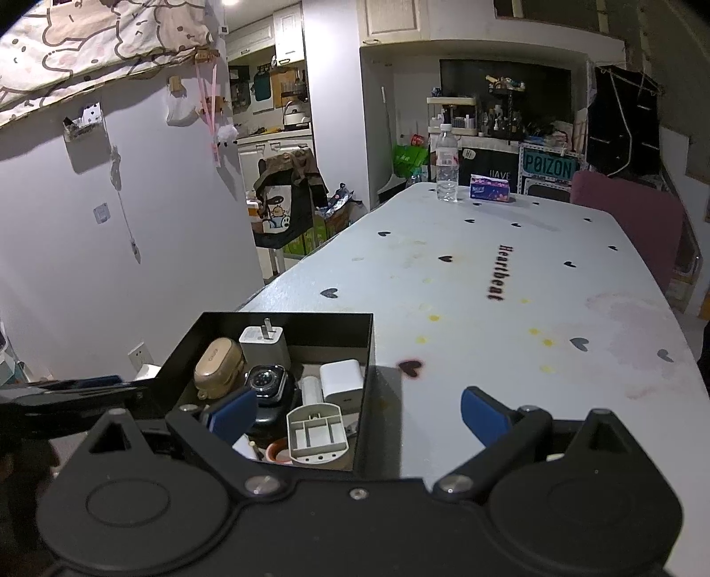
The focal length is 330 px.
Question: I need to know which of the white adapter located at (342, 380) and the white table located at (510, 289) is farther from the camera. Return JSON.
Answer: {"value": "white table"}

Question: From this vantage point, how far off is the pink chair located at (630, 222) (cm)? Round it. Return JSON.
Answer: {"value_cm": 126}

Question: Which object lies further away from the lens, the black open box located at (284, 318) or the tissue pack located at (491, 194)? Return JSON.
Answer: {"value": "tissue pack"}

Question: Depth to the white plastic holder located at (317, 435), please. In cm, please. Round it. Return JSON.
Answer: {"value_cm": 26}

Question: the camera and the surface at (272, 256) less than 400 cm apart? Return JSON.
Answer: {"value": true}

